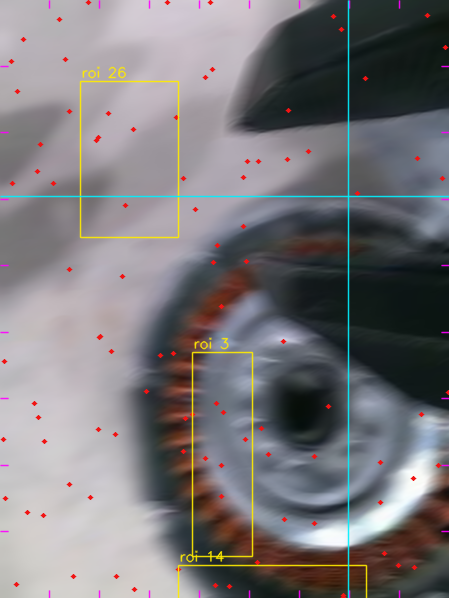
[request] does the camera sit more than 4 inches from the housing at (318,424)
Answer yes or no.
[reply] yes
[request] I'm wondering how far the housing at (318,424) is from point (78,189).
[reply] 4.7 inches
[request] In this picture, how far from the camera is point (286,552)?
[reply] 5.7 inches
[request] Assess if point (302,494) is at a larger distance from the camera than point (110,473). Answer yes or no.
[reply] no
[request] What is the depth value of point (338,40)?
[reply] 2.6 inches
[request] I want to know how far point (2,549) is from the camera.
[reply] 8.3 inches
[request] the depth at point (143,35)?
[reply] 8.2 inches
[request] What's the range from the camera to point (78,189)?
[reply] 8.4 inches
